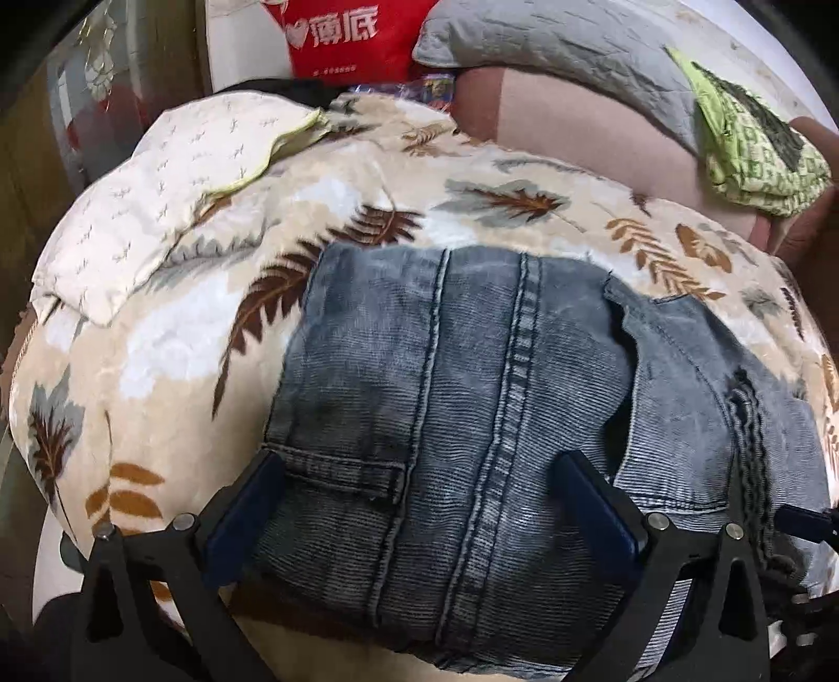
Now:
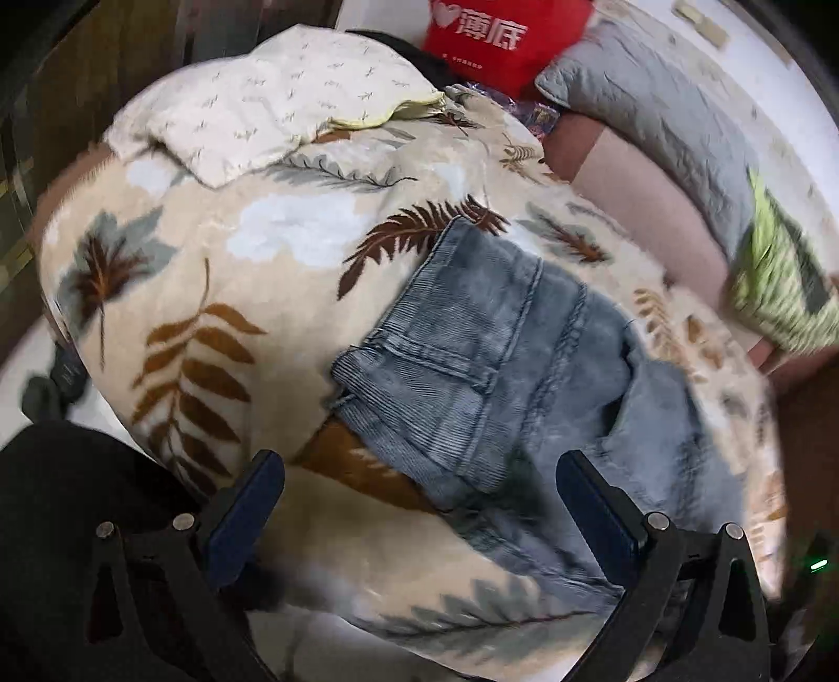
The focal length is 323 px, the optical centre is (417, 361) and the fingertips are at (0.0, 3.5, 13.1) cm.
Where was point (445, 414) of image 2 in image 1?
[333, 557]
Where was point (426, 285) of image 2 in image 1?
[299, 361]
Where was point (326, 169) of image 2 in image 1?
[202, 252]
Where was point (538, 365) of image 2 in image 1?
[474, 422]
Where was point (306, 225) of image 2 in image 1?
[180, 333]
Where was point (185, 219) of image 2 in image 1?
[86, 371]
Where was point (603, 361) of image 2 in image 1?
[580, 366]
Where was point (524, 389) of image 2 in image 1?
[456, 470]
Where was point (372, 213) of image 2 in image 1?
[245, 285]
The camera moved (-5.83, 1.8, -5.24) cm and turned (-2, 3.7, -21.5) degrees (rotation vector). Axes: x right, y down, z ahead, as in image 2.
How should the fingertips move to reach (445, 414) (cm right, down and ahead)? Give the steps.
Same point in image 1: (333, 557)
Lens distortion: too large to triangulate
Estimated depth ~ 12.9 cm
Right of the camera = (x - centre x) * depth / focal length = (445 - 417) * 12.9 / 323 = 1.1 cm
Down from the camera = (y - centre y) * depth / focal length = (414 - 361) * 12.9 / 323 = 2.1 cm
Offset = (right, down, depth) - fingertips = (1.1, 2.1, 12.9) - (0.0, 3.5, 13.1) = (1.1, -1.4, -0.2) cm
Would closing now pinch that exact spot? maybe
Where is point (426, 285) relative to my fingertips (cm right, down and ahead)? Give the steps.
Same point in image 1: (299, 361)
Lens distortion: small
Without the rotation = (299, 361) rotated by (2, -3.7, 21.5) degrees = (285, 301)
Shift in x = 285 - 426 = -141 px
Pixels from centre = 285 - 417 = -132 px
Depth = (focal length * move right - pixels from centre * move ahead) / shift = (323 * (-5.83) - (-132) * (-5.24)) / (-141) = (-1883.09 - 691.68) / (-141) = -2574.77 / (-141) = 18.3 cm
Right of the camera = (x - centre x) * depth / focal length = (426 - 417) * 18.3 / 323 = 0.5 cm
Down from the camera = (y - centre y) * depth / focal length = (285 - 361) * 18.3 / 323 = -4.3 cm
Offset = (right, down, depth) - fingertips = (0.5, -4.3, 18.3) - (0.0, 3.5, 13.1) = (0.5, -7.8, 5.2) cm
Would closing now pinch that exact spot? no
